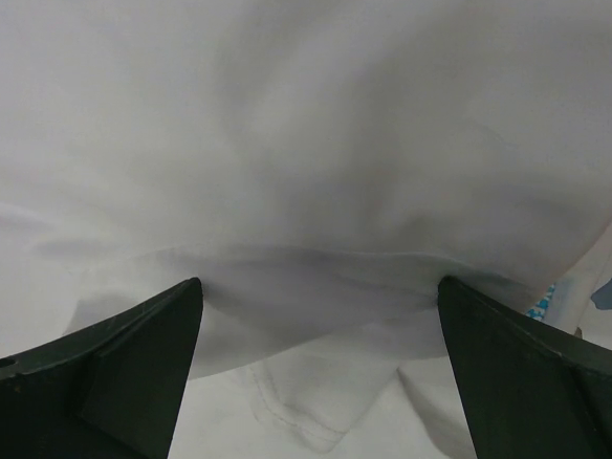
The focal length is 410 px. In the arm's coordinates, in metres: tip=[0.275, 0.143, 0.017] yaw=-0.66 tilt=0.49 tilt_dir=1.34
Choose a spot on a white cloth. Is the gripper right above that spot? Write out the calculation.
White cloth: at (319, 149)
Going straight down, the gripper lands at: (325, 277)
Offset right in the image ≈ -0.002 m
Offset up in the image ≈ 0.049 m
Image right, in the arm's axes = (cos(yaw), sin(yaw)) = (cos(-0.66), sin(-0.66)) = (0.790, -0.613)
Image up, in the arm's axes = (-sin(yaw), cos(yaw)) = (0.613, 0.790)
Move = offset right × image right + offset up × image up = -0.002 × (0.790, -0.613) + 0.049 × (0.613, 0.790) = (0.028, 0.040) m
Goal = tip + move = (0.275, 0.143) + (0.028, 0.040) = (0.303, 0.183) m
Distance to move = √(0.028² + 0.040²) = 0.049 m
Lined up (within 0.02 m)? 0.049 ≥ 0.02, so no
